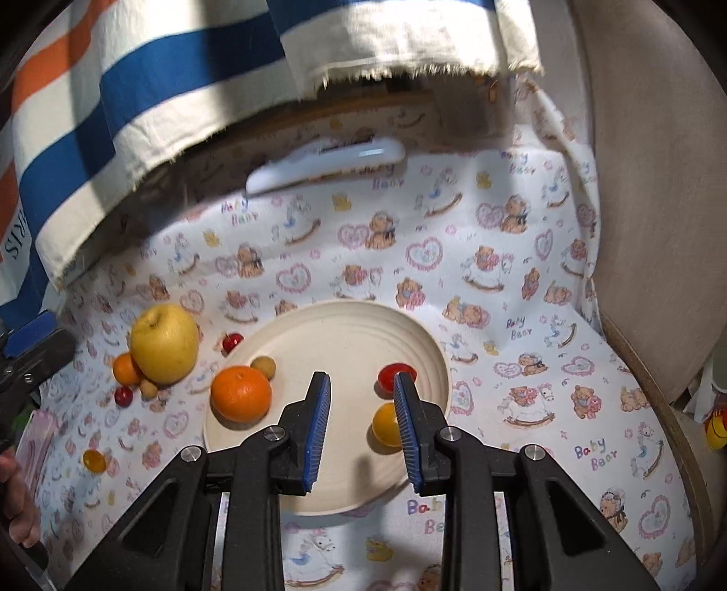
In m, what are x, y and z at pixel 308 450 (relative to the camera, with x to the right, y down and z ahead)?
(-0.015, 0.043, 0.069)

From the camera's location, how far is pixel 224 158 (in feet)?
1.02

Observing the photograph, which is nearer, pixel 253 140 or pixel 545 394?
pixel 545 394

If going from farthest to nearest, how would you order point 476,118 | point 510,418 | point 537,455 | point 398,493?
1. point 476,118
2. point 510,418
3. point 398,493
4. point 537,455

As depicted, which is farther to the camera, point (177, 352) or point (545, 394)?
point (177, 352)

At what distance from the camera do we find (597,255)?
0.21m

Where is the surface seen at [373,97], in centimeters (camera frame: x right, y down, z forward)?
(1.3, -26.0, 30.3)

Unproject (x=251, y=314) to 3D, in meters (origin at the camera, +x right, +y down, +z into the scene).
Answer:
(-0.125, 0.021, 0.297)

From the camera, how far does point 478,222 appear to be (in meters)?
0.24

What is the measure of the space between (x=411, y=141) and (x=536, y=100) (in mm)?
156

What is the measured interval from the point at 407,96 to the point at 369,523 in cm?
43.4

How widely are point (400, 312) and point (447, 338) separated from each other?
0.170ft

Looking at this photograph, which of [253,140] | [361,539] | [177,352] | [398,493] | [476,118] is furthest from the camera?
[253,140]

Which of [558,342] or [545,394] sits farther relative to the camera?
[558,342]

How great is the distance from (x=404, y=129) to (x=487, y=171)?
0.415ft

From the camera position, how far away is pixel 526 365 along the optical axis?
0.755 feet

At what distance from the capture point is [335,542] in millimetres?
122

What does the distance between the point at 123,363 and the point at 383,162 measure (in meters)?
0.35

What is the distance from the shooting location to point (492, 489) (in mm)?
51

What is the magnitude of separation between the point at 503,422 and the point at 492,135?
249 millimetres

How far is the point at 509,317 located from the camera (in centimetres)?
25.6

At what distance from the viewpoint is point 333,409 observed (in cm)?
20.1

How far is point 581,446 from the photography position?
137 mm
